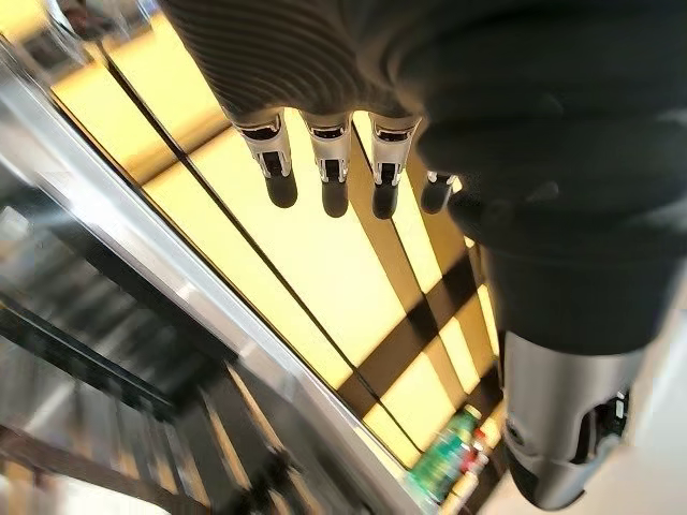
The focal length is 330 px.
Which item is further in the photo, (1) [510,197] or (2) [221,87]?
(2) [221,87]

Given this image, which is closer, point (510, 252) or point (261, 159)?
point (510, 252)

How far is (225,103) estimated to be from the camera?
8.5cm

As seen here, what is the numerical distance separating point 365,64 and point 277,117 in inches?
2.42

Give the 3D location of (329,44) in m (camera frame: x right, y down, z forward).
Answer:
(-0.004, -0.043, 0.063)

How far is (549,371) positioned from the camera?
0.215 ft

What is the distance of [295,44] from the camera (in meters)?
0.06

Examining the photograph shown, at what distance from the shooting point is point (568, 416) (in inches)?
2.69

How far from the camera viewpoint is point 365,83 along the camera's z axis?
72mm

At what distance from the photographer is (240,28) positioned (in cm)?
6.3

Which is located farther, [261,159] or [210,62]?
[261,159]

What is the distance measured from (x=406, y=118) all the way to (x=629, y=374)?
0.314 feet

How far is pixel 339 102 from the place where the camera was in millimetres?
79

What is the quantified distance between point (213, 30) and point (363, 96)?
0.105ft

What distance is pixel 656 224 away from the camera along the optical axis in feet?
0.16

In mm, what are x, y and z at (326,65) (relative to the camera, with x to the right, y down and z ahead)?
(-5, -43, 69)

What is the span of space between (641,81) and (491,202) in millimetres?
23
